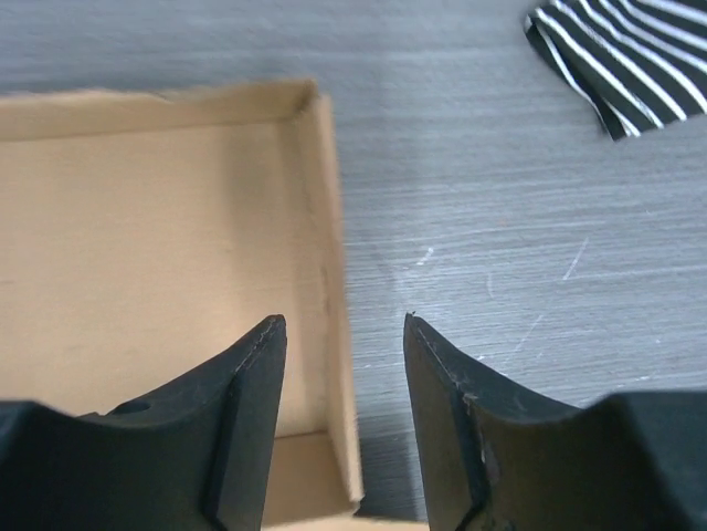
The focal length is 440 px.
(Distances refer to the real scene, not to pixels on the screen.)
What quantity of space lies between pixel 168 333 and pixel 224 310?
1.32 inches

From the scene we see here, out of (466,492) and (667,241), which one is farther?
(667,241)

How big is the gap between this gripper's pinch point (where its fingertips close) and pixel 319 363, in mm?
110

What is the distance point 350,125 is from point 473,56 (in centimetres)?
7.5

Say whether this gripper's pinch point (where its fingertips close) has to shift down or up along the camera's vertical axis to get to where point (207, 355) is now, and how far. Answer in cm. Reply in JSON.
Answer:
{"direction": "down", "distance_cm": 3.0}

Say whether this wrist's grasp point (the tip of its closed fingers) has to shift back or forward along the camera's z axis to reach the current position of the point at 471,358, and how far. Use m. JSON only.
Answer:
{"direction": "back", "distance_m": 0.047}

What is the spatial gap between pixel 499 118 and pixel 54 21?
22.7 centimetres

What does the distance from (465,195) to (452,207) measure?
10mm

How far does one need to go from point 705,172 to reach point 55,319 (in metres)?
0.383

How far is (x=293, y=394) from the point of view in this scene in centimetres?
25.4

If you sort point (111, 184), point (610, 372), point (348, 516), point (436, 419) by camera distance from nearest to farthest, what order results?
point (436, 419)
point (348, 516)
point (111, 184)
point (610, 372)

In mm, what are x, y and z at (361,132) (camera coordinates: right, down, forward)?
(8, -73, 230)

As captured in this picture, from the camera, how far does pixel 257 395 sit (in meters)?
0.107

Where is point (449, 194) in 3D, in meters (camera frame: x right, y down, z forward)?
(0.057, -0.043, 0.242)

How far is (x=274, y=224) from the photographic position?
0.766 ft

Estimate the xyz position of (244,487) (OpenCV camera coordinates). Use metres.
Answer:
(-0.023, 0.048, 0.095)

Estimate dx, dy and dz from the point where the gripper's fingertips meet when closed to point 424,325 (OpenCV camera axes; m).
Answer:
(0.025, -0.001, -0.019)

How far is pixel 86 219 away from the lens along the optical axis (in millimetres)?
221

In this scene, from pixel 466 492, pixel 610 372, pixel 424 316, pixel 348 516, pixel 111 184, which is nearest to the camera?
pixel 466 492

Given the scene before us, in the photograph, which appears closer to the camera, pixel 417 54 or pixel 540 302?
pixel 417 54

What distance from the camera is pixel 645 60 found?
229 mm

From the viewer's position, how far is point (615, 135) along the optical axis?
9.57 inches

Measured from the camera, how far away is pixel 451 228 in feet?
0.807

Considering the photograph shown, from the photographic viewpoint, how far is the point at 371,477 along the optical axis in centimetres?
27.2

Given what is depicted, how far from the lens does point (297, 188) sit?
0.231 meters

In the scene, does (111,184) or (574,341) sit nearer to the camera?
(111,184)

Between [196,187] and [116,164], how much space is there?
4.0cm
